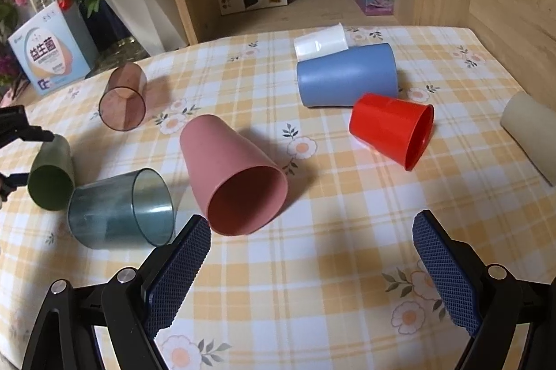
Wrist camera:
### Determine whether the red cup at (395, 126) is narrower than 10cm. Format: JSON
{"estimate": true}

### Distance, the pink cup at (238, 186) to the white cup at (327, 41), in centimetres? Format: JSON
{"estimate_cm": 20.6}

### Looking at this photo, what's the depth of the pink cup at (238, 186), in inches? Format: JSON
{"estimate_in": 9.5}

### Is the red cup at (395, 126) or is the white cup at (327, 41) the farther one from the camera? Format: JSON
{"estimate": "white cup"}

